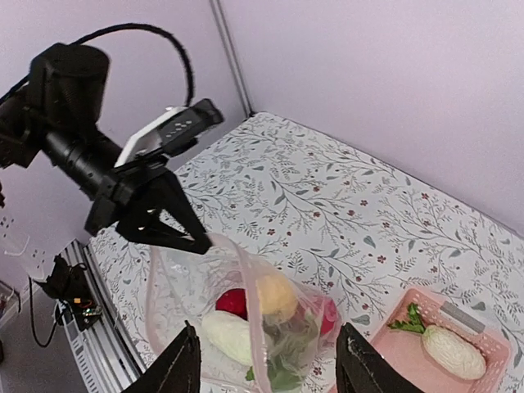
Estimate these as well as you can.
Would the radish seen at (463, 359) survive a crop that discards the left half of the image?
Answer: yes
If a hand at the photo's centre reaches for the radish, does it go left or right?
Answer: right
